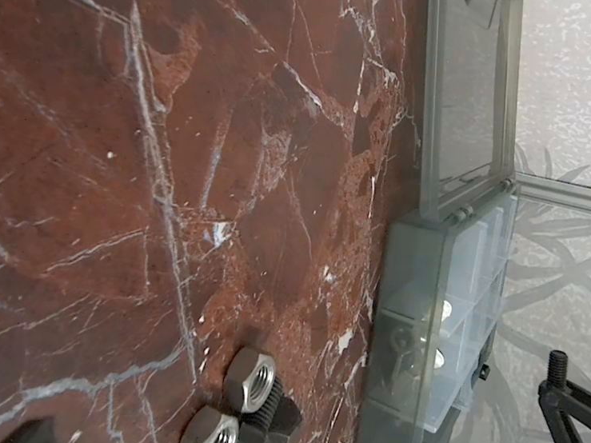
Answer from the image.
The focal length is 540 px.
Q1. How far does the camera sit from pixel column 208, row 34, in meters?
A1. 0.186

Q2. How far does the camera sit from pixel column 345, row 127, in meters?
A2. 0.295

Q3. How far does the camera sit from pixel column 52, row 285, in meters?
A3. 0.161

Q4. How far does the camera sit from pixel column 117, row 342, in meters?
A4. 0.188

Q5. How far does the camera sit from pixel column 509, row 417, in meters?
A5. 0.870

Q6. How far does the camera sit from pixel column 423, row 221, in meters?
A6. 0.377

